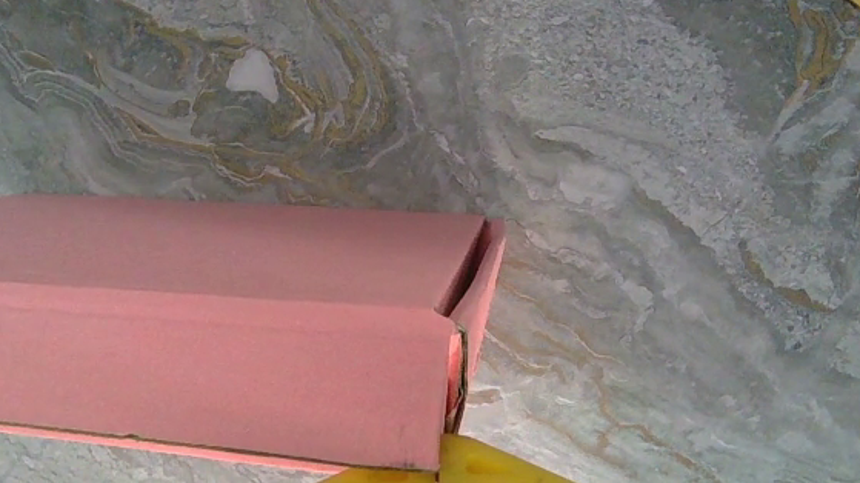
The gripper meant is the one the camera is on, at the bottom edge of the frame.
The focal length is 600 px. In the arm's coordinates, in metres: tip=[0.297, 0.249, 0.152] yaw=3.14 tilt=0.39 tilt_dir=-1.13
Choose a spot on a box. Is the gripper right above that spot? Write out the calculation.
Box: pixel (196, 336)
Spot straight below the gripper: (495, 303)
Offset right in the picture ≈ -0.042 m
Offset up in the picture ≈ 0.020 m (measured parallel to the ground, though from here the point appears below the landing spot)
Picture right, in the arm's axes = (cos(yaw), sin(yaw)) = (cos(3.14), sin(3.14)) = (-1.000, 0.002)
Picture up, in the arm's axes = (-sin(yaw), cos(yaw)) = (-0.002, -1.000)
Move = offset right × picture right + offset up × picture up = -0.042 × (-1.000, 0.002) + 0.020 × (-0.002, -1.000) = (0.042, -0.020) m
Target = tip + move = (0.297, 0.249) + (0.042, -0.020) = (0.339, 0.229) m
Distance to move = √(0.042² + (-0.020)²) = 0.047 m
Lined up (within 0.02 m)? 0.047 ≥ 0.02, so no
